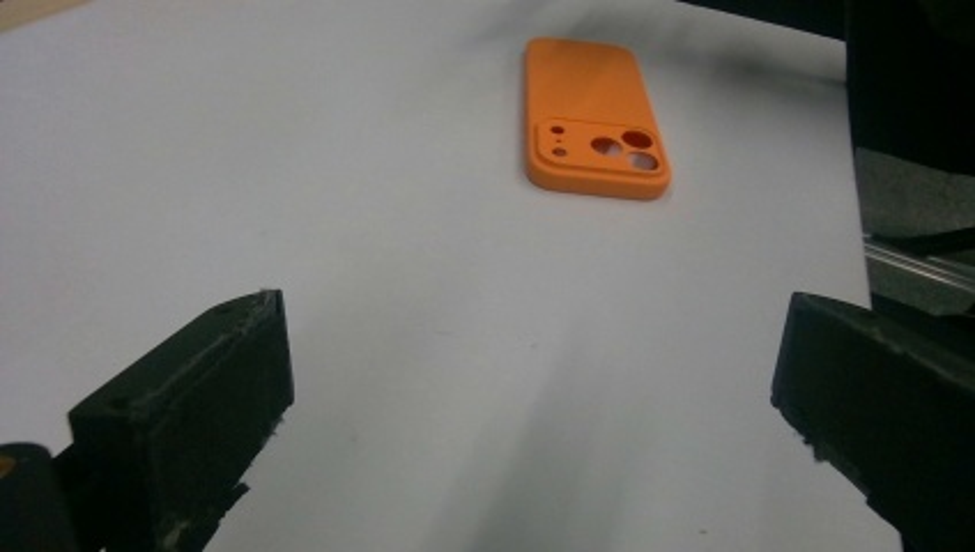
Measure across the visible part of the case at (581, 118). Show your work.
Physical size ≈ 7.5 cm
Edges: (525, 118), (654, 118)
Size in pixels = 654 - 525 = 129 px
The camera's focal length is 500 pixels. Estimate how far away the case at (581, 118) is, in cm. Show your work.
Distance from the camera = focal length × physical size / size in pixels = 500 × 7.5 / 129 = 29.1 cm
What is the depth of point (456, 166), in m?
0.260
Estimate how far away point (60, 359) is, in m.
0.169
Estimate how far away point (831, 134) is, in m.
0.320
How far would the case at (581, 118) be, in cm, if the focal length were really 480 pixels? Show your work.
Distance from the camera = focal length × physical size / size in pixels = 480 × 7.5 / 129 = 27.9 cm
